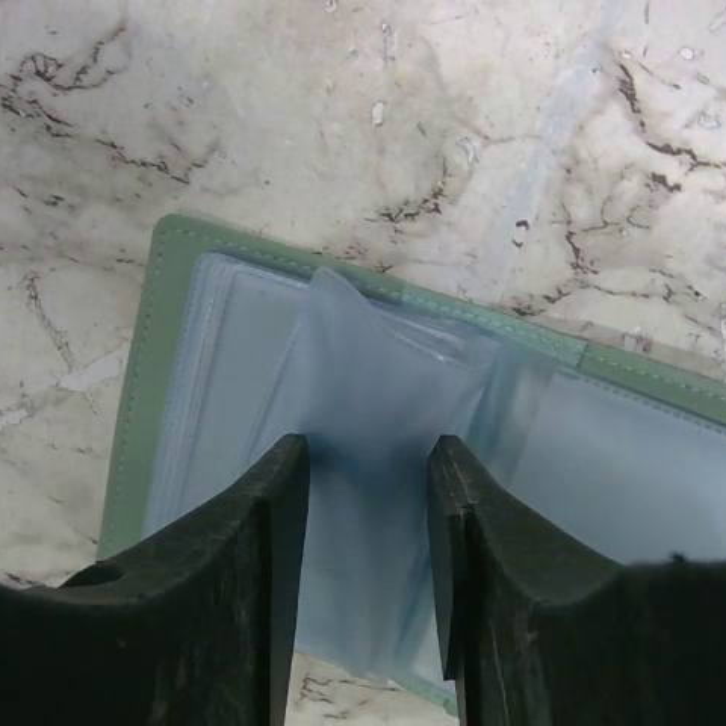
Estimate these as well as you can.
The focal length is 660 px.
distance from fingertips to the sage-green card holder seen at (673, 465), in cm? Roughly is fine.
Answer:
The gap is 7cm.
